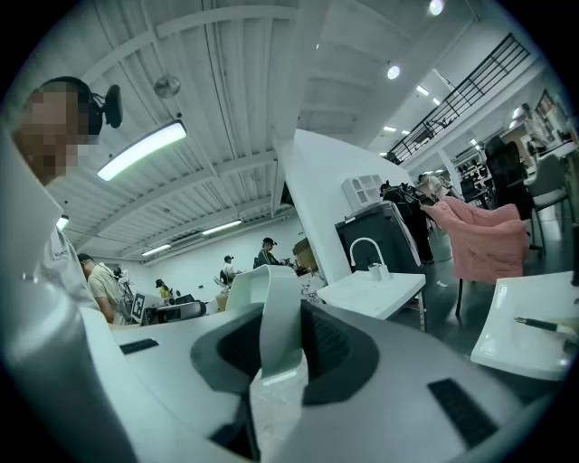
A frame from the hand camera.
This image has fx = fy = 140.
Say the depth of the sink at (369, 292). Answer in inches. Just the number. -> 30.4
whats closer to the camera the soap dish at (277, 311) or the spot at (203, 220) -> soap dish at (277, 311)
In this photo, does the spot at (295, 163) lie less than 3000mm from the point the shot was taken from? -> yes
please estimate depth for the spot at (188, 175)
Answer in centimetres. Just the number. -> 178.6
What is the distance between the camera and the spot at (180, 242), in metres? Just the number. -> 3.772
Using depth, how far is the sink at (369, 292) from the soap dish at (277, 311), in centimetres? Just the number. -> 92.2
